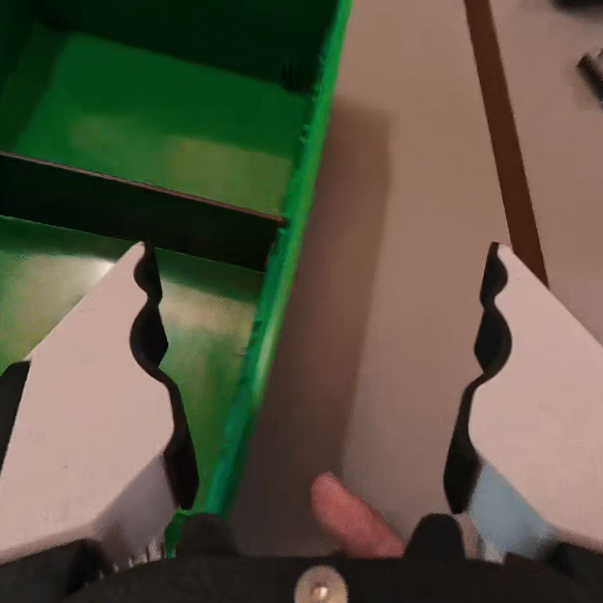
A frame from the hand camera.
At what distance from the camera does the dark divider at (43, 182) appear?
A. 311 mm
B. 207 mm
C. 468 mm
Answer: B. 207 mm
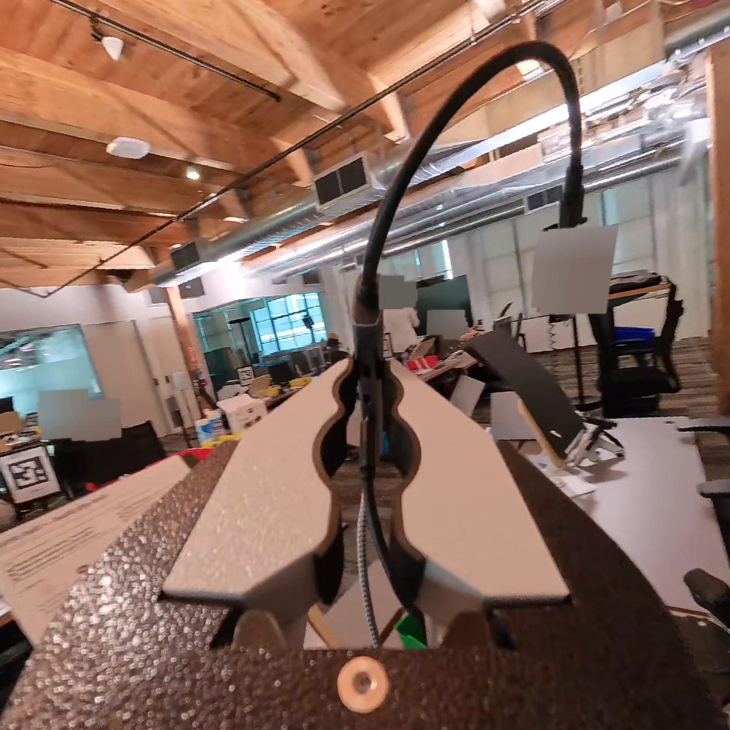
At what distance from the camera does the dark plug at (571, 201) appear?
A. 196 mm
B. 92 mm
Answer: A. 196 mm
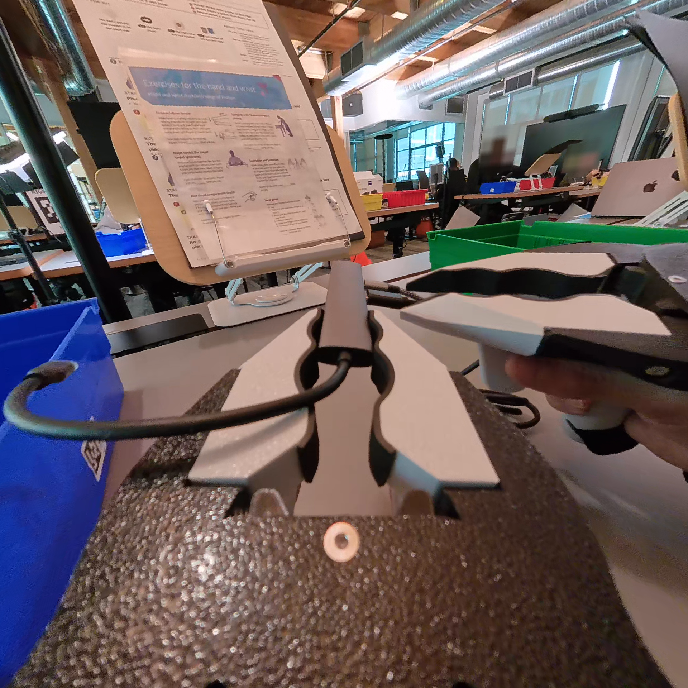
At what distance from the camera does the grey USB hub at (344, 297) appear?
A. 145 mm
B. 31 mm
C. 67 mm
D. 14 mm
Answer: A. 145 mm
